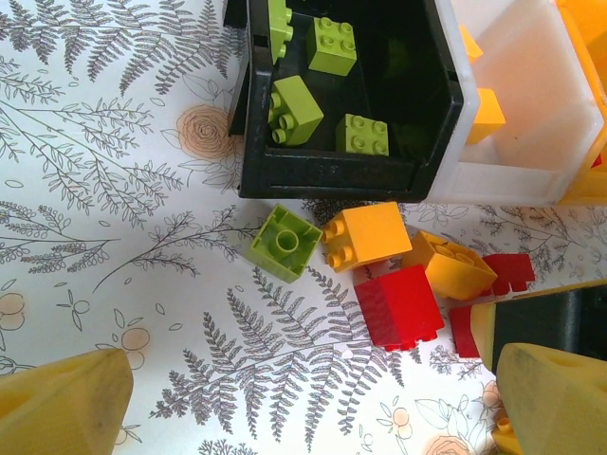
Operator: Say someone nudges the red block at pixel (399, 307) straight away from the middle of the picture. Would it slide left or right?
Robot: Right.
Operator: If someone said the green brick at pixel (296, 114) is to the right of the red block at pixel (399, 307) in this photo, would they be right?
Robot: No.
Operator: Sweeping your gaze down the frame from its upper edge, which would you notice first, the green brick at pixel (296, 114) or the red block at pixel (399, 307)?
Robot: The green brick.
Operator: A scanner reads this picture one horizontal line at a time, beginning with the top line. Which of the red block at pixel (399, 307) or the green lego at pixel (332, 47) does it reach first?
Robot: The green lego.
